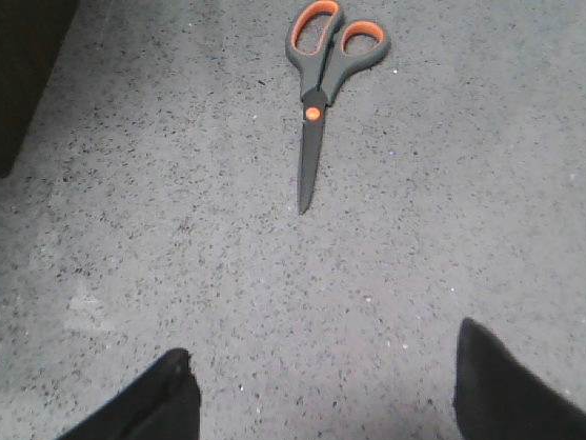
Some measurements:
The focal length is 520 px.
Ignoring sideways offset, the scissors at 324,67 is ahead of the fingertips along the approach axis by 314 mm.
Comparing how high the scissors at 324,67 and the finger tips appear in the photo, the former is higher.
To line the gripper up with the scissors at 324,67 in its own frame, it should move 2 mm left and 55 mm up.
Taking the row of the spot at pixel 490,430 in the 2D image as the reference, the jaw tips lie above it.
